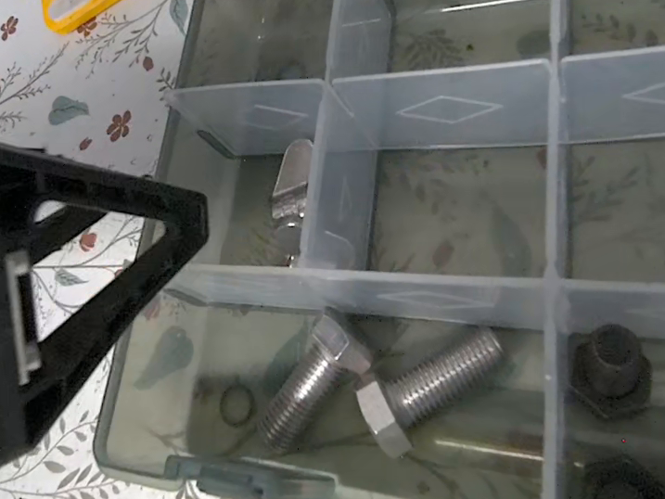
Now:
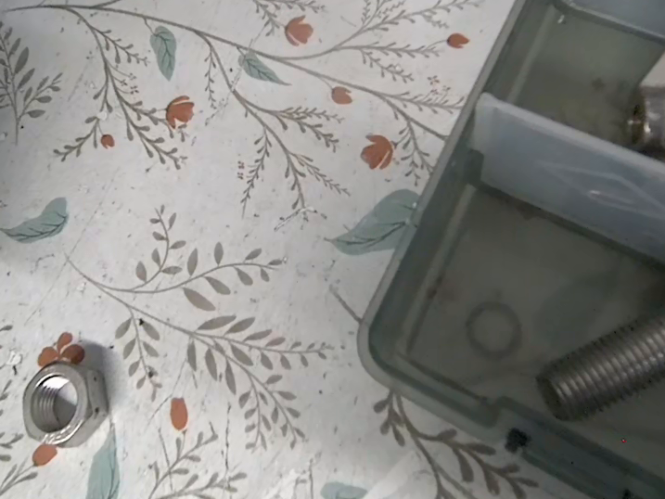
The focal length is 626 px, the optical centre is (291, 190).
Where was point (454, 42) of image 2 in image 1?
hidden
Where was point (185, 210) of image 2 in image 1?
hidden
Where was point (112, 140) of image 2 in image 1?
out of view
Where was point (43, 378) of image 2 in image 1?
out of view
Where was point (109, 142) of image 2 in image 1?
out of view
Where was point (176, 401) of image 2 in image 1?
out of view
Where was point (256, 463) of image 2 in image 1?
out of view
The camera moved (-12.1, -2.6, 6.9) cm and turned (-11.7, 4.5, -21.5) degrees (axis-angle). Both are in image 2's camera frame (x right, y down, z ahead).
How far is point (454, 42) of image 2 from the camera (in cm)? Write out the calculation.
In image 1: hidden, so can't triangulate
Depth ≈ 22.1 cm
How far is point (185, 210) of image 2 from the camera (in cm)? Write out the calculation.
In image 1: hidden, so can't triangulate
Depth ≈ 22.6 cm
